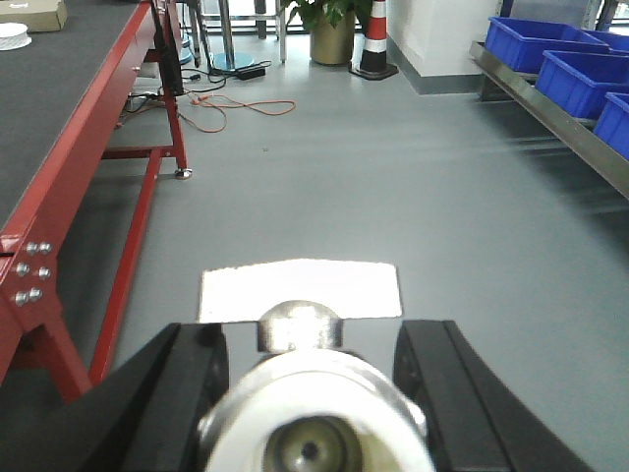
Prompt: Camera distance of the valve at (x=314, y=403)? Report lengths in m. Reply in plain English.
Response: Roughly 0.09 m from the viewpoint.

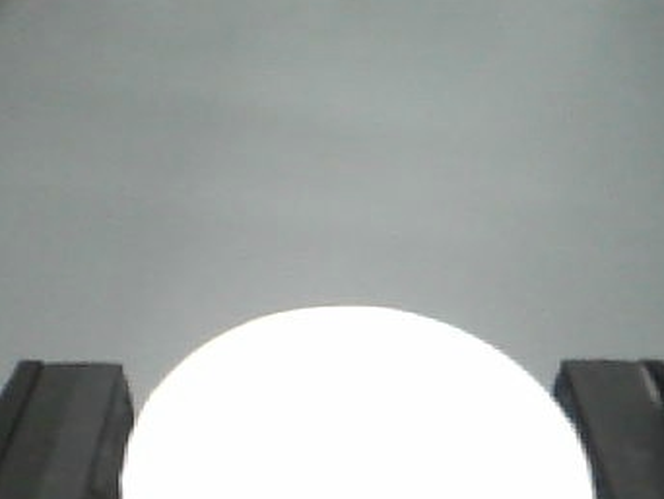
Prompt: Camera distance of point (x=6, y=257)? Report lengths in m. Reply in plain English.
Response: Roughly 1.66 m from the viewpoint.

